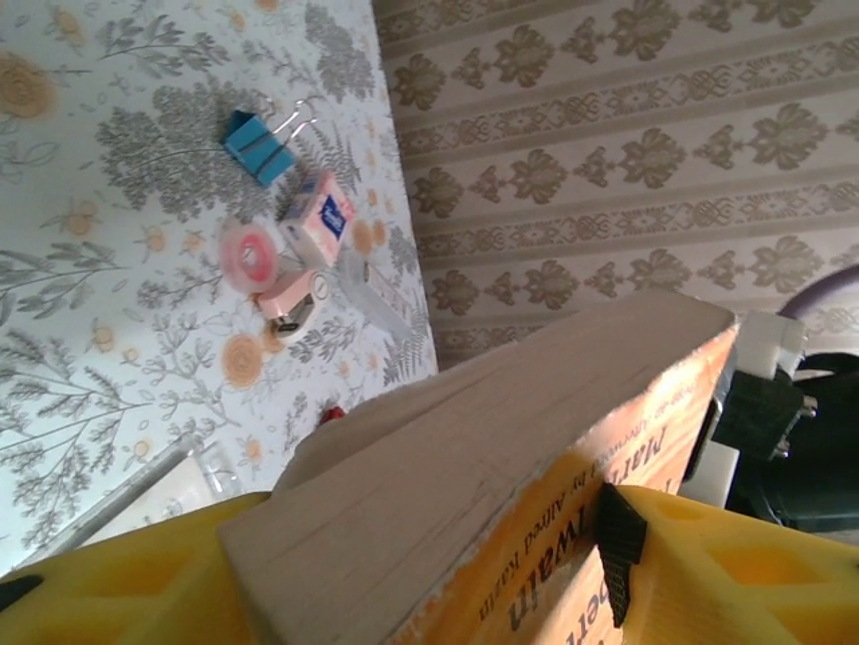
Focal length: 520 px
1. If the wrist turned the camera toward the blue binder clip near x=258, y=147, would it be turning left or right? Return JSON.
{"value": "left"}
2. In a top-to-bottom list of what's in the photo, would the blue binder clip near x=258, y=147 be placed after the pink tape roll near x=248, y=254? Return JSON.
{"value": "no"}
3. To push the blue binder clip near x=258, y=147 toward the gripper, which side of it should your hand go on, left or right, as seen from the camera? Return JSON.
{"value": "left"}
